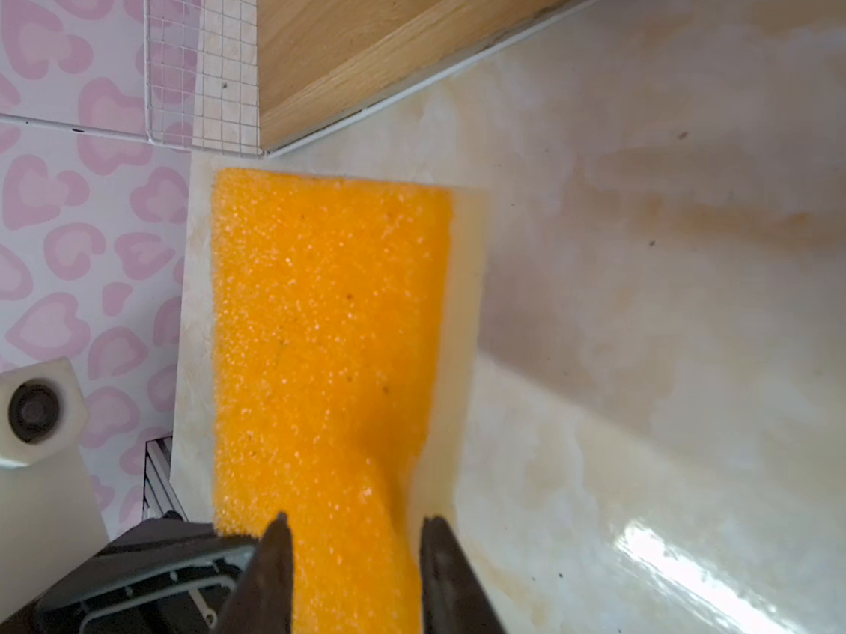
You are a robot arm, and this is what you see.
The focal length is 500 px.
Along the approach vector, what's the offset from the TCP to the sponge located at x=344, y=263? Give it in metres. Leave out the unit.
0.035

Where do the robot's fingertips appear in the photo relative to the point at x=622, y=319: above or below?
below

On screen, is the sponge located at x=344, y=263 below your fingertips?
no

